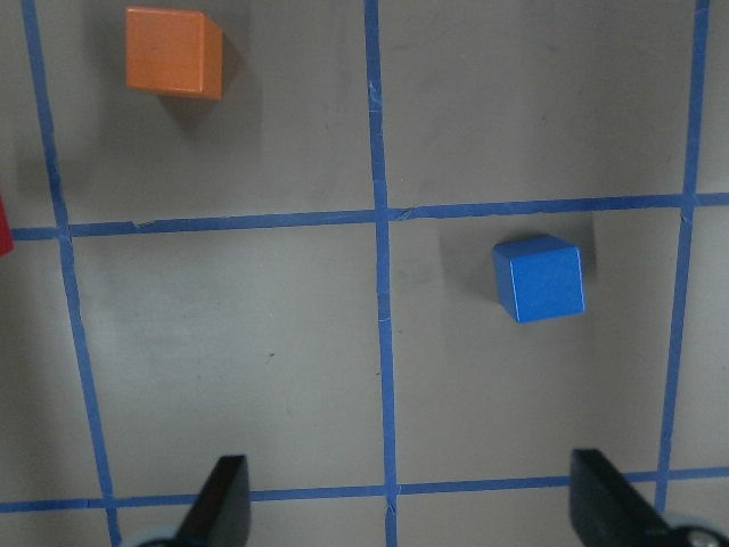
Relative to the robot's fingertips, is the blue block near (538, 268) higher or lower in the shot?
higher
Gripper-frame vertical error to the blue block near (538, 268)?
0.043 metres up
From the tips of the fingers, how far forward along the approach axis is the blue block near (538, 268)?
0.210 metres
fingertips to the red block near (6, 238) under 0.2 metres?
no
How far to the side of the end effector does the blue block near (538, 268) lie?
0.106 metres to the right
